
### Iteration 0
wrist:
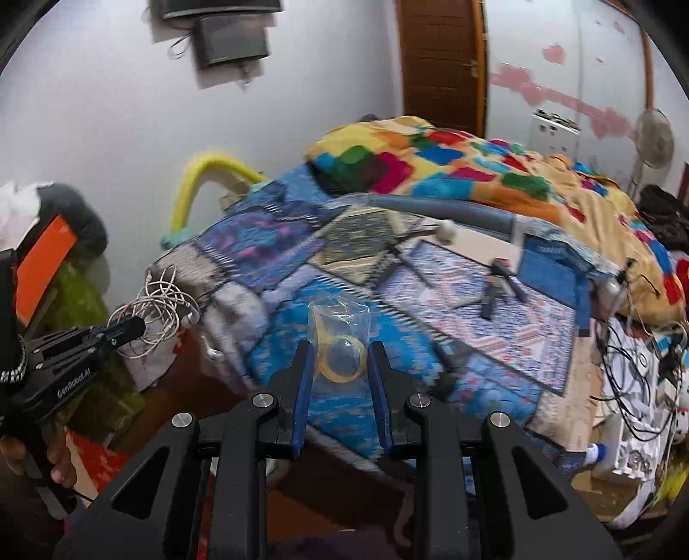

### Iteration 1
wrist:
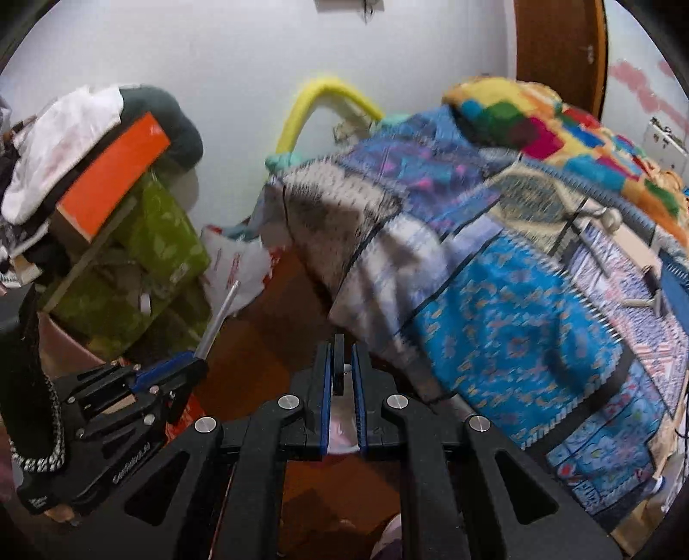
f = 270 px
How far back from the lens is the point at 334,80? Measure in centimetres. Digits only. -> 88.8
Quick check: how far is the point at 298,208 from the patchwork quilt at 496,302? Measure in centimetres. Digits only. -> 32.9
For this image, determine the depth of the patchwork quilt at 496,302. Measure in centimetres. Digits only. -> 27.2
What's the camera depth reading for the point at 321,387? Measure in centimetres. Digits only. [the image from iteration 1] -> 8.0
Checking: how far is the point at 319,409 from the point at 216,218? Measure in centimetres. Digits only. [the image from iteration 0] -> 116.9
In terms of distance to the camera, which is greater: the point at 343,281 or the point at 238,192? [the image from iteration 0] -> point at 238,192
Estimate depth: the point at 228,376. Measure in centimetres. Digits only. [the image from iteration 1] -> 75.8
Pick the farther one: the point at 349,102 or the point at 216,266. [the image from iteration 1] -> point at 349,102
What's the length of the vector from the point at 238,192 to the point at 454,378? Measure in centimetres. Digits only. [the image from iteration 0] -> 133.1
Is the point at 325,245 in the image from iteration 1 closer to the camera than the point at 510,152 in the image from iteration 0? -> yes
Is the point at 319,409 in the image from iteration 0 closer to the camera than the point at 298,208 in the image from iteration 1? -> yes
